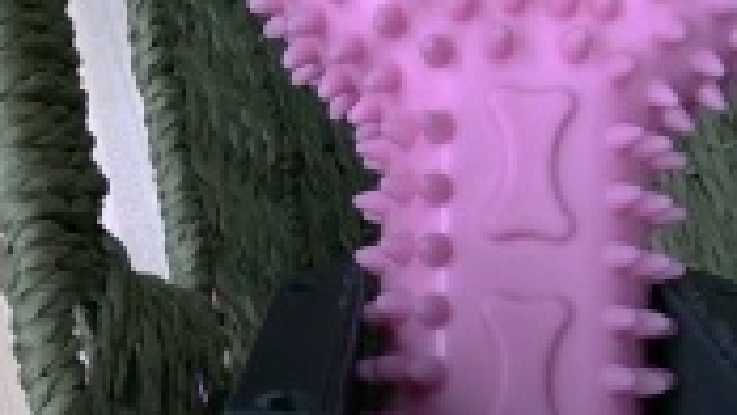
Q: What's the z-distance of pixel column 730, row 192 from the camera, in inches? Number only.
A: 7.8
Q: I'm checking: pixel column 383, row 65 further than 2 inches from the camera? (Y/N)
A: Y
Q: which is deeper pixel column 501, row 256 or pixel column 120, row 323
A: pixel column 120, row 323
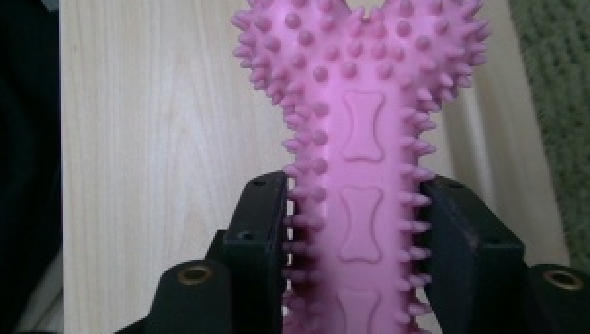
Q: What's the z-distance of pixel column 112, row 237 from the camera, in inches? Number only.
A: 8.4
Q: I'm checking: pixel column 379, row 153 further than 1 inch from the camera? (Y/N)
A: Y
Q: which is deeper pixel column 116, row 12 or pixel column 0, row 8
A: pixel column 0, row 8
